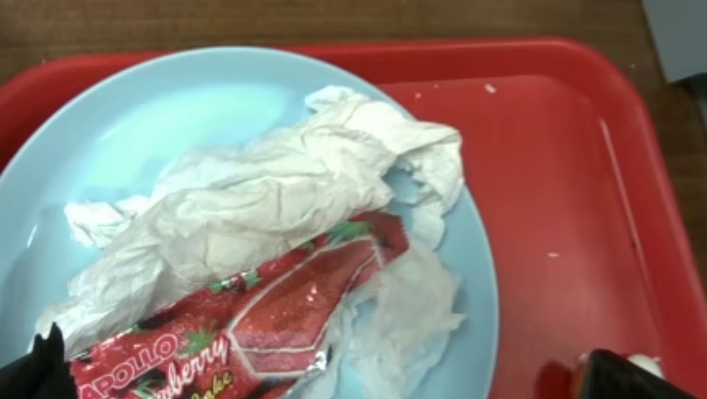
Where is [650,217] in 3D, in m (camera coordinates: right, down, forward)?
(0.143, 0.009, 0.263)

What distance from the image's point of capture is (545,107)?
0.878 ft

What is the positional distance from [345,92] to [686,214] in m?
0.197

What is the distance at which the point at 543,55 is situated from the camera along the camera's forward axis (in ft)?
0.863

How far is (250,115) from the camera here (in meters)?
0.206

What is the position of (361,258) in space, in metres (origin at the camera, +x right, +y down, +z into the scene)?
(0.003, 0.020, 0.182)

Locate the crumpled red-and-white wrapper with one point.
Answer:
(246, 322)

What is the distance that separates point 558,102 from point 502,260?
3.51 inches

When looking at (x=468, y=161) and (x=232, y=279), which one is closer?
(x=232, y=279)

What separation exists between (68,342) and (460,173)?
0.148 metres

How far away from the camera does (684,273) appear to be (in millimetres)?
256

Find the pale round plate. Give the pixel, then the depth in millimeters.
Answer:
(132, 140), 190 millimeters

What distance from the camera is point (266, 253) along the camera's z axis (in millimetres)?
170

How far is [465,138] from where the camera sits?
0.817ft

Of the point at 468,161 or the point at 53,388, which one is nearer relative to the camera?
the point at 53,388

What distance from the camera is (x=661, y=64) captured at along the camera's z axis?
0.980 ft

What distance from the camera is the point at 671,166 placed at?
11.39 inches

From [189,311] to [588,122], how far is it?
0.705ft

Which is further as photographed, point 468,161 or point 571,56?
point 571,56
